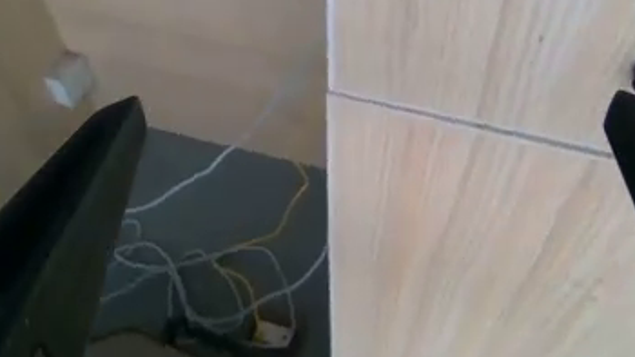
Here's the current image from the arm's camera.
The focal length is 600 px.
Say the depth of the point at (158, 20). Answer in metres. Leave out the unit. 1.13
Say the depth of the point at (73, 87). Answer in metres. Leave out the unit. 1.31
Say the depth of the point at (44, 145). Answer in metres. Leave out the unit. 1.31
